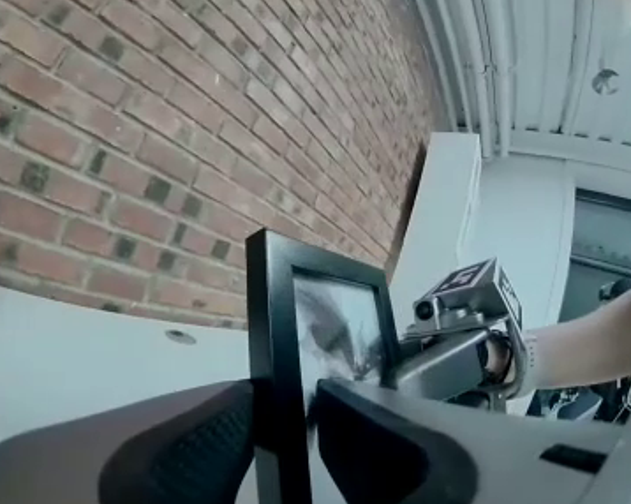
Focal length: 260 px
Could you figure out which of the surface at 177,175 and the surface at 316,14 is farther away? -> the surface at 316,14
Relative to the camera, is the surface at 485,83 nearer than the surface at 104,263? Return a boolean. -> false
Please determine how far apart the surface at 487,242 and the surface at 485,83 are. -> ~1361 mm
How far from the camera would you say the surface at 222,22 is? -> ~416 mm
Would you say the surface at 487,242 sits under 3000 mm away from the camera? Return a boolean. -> true
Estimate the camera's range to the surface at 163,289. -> ~469 mm
